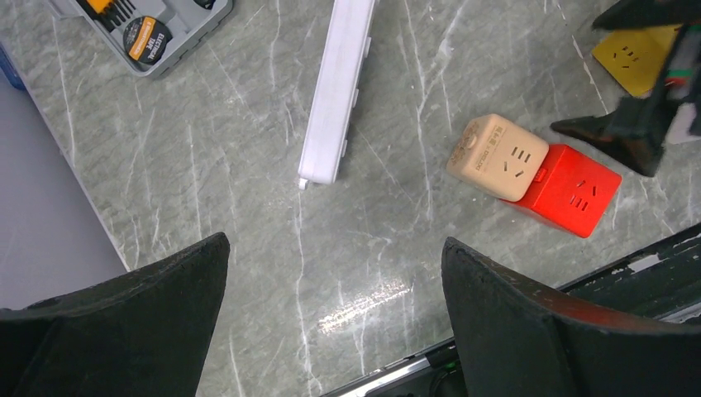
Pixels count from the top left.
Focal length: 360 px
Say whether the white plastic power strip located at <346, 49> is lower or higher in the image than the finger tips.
Higher.

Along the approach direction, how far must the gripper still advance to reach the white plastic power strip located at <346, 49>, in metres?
Approximately 0.179 metres.

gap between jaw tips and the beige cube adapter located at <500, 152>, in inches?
Approximately 7.8 inches.

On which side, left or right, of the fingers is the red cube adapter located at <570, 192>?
Right.

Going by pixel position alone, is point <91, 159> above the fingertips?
Yes.

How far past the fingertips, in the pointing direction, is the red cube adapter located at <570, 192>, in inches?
Approximately 4.2 inches.

